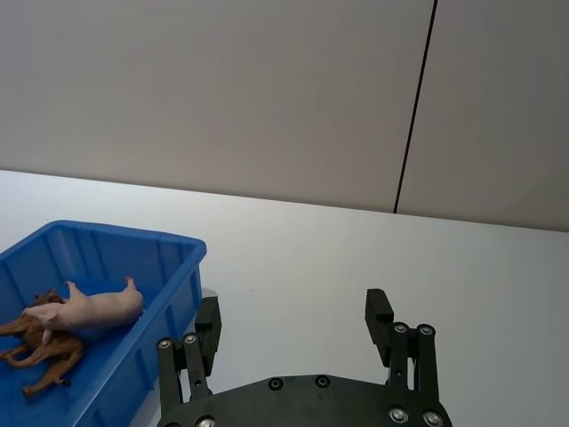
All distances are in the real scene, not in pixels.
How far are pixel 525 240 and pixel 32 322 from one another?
584 mm

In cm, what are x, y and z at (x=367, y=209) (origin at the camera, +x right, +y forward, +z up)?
(13.4, 55.7, 0.7)

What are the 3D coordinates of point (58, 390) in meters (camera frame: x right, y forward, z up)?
(-0.182, 0.280, -0.142)

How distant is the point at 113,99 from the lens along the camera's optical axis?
549mm

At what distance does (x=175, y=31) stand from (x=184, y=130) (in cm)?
14.0

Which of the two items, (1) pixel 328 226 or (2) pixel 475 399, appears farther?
(1) pixel 328 226

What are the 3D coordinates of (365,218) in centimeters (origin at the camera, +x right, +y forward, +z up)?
(12.4, 52.5, -0.7)

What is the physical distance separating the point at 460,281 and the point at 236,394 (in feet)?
1.22

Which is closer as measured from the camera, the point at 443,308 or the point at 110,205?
the point at 443,308

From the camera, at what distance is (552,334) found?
345mm

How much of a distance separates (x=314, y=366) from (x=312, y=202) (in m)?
0.30

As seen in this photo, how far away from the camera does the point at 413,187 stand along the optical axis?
20.69 inches

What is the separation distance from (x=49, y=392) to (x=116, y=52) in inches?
17.83

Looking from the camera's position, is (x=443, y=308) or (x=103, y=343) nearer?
(x=103, y=343)

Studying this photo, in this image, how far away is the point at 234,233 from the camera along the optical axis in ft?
1.59

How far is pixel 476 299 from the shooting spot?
0.39 meters

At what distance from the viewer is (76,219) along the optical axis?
50.9 cm

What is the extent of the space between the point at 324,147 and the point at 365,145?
0.200ft

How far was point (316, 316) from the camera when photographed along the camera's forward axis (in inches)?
14.24

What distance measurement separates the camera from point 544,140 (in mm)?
456

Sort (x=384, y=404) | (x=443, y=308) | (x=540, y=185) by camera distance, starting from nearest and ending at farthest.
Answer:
(x=384, y=404), (x=443, y=308), (x=540, y=185)

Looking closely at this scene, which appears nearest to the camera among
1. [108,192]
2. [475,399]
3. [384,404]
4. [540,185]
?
[384,404]

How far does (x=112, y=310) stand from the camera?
0.31 m
